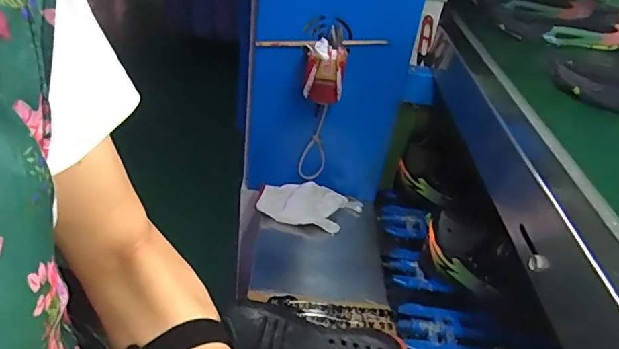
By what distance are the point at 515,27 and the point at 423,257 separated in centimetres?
45.2

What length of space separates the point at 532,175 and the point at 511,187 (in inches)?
1.92

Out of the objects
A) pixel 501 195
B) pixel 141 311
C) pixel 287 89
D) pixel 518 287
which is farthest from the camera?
pixel 287 89

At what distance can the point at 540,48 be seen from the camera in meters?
0.82

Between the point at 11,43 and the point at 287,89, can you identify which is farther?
the point at 287,89

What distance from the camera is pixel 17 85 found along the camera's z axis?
0.685ft

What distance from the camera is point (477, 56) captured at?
74.4cm

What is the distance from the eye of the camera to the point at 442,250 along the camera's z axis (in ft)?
2.81

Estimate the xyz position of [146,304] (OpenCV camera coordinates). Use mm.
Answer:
(-120, 95, 345)

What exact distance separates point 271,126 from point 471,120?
1.359 feet

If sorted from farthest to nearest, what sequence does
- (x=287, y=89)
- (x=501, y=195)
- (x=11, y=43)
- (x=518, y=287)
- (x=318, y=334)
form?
1. (x=287, y=89)
2. (x=518, y=287)
3. (x=318, y=334)
4. (x=501, y=195)
5. (x=11, y=43)

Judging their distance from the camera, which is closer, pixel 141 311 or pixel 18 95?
pixel 18 95

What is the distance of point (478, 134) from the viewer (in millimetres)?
645

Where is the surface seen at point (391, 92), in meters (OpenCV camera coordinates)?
(0.176, -0.177, 1.014)

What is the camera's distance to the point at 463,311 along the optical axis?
2.709 ft

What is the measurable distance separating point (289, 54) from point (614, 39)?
56.9 centimetres

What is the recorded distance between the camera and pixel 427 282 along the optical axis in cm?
89.7

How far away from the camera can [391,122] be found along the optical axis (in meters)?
1.05

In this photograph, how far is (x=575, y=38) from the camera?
82.8cm

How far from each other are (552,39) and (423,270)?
1.573ft

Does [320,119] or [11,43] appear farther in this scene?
[320,119]

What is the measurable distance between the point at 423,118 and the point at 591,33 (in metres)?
0.32

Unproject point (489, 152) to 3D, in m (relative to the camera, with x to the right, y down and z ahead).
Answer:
(0.234, -0.029, 0.614)
